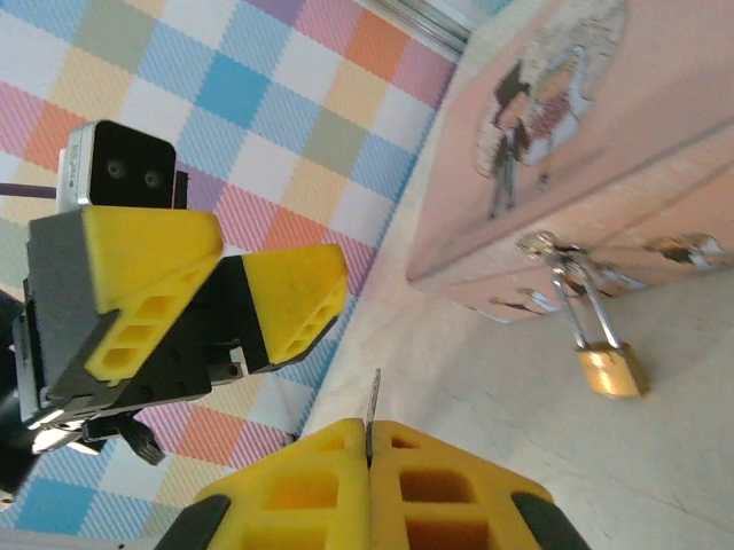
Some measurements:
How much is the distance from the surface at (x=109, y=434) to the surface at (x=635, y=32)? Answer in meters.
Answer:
0.306 m
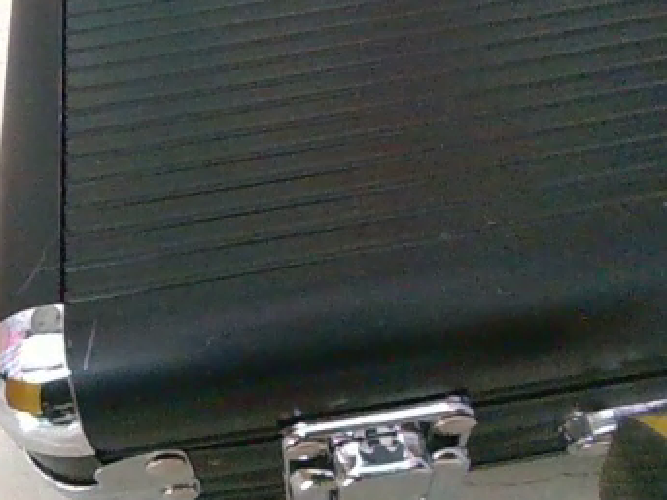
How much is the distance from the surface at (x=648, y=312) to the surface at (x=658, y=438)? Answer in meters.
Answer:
0.019 m
